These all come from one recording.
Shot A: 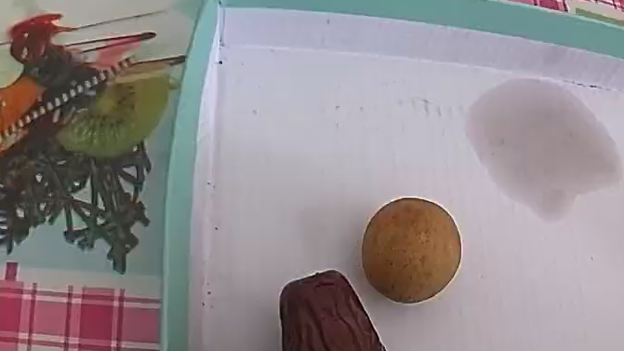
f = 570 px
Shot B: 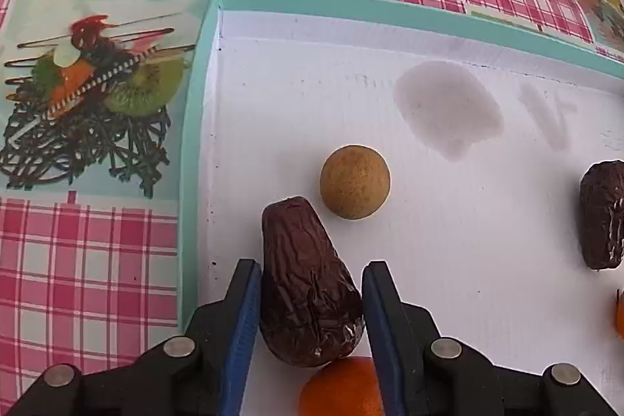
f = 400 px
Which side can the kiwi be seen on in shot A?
Left.
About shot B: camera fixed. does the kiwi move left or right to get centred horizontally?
Right.
